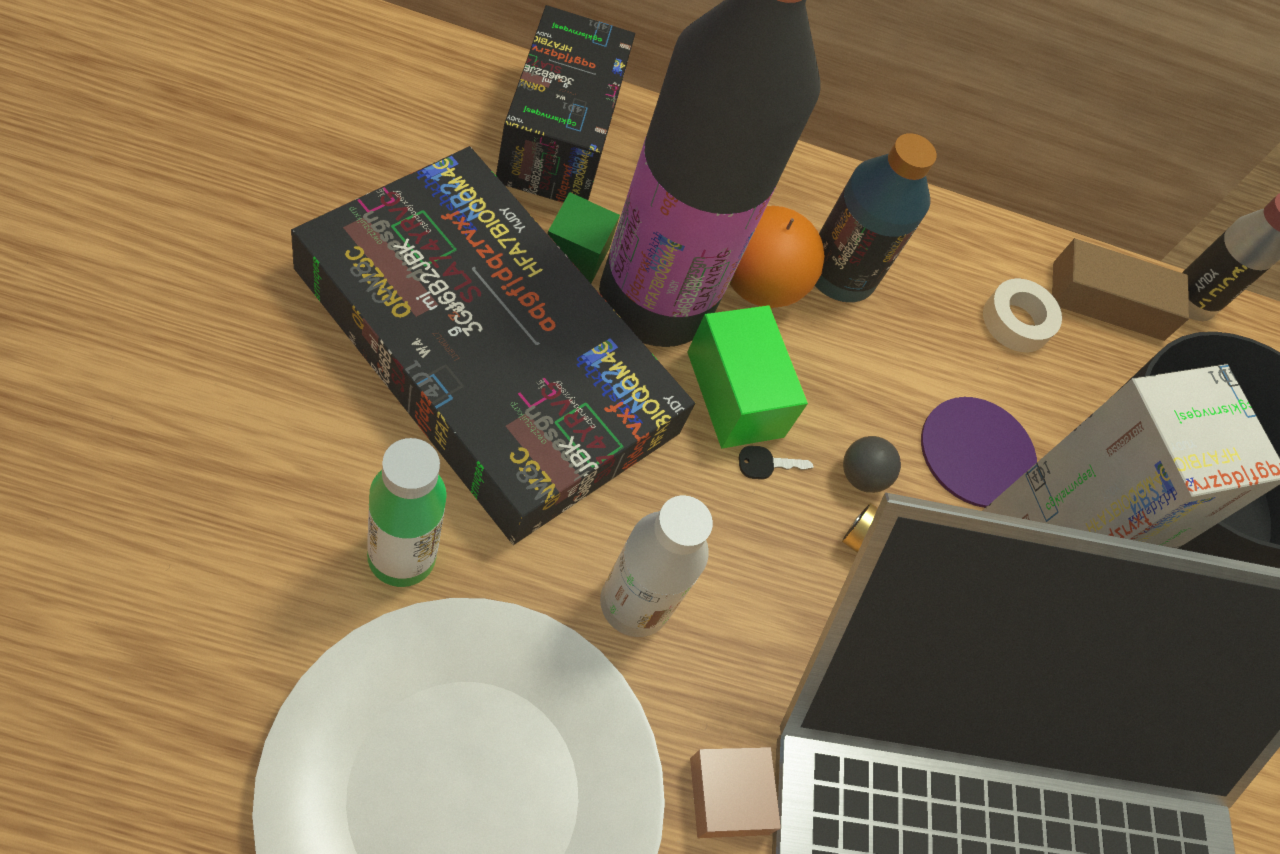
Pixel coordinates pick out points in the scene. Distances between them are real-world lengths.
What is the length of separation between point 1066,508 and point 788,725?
21.9 cm

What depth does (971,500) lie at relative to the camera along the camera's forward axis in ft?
2.765

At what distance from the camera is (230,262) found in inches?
31.88

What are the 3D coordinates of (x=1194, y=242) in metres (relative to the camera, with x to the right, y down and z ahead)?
(0.985, -0.328, 2.083)

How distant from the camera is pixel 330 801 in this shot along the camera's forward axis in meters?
0.653

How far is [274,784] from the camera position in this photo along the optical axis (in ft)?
2.113

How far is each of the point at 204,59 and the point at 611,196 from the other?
0.324 m

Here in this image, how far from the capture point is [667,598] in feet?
2.242

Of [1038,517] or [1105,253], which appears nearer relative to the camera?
[1038,517]

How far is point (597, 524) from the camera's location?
2.544 feet

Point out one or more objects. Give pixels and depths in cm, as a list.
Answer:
- ball (871, 464): 80.1 cm

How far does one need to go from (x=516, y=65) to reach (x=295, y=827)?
60.8 cm

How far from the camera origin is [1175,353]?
85.7 centimetres

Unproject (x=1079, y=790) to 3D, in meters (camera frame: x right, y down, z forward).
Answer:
(0.280, 0.231, 0.746)

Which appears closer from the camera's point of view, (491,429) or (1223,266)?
(491,429)

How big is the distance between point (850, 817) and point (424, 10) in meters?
0.942

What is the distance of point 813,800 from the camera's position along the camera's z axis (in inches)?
27.81
